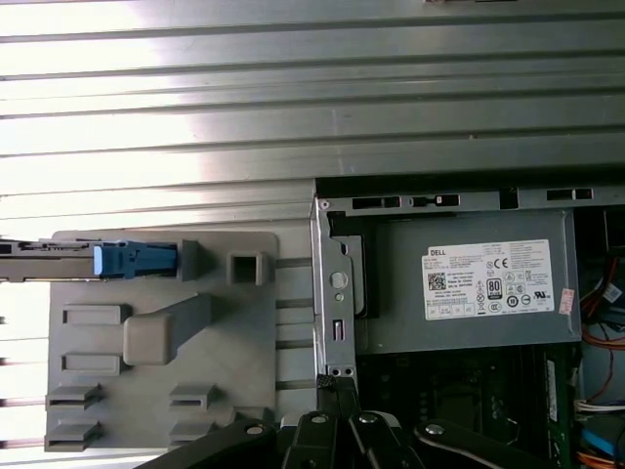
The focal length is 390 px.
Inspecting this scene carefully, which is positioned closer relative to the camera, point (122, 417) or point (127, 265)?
point (127, 265)

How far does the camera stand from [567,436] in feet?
1.09

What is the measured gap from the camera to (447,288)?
225 mm

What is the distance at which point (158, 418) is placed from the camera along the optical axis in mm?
366

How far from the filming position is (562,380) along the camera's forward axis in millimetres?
333

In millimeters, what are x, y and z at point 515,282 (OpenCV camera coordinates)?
(119, 26, 226)

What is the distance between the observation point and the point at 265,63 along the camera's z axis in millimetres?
387

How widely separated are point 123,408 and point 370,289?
0.29 metres

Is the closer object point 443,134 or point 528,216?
point 528,216

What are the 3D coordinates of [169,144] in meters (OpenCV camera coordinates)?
(-0.143, -0.095, 0.383)

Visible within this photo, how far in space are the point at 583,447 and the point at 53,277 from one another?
43.6 cm

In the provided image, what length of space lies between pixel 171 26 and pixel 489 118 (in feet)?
1.10

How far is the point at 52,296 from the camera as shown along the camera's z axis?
14.55 inches

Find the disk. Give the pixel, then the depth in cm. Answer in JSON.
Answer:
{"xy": [59, 256], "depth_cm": 22.4}

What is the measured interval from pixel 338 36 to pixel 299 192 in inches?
6.49

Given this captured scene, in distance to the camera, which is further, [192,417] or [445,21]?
[445,21]

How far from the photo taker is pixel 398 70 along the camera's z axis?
1.281ft

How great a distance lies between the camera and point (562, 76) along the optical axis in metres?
0.39
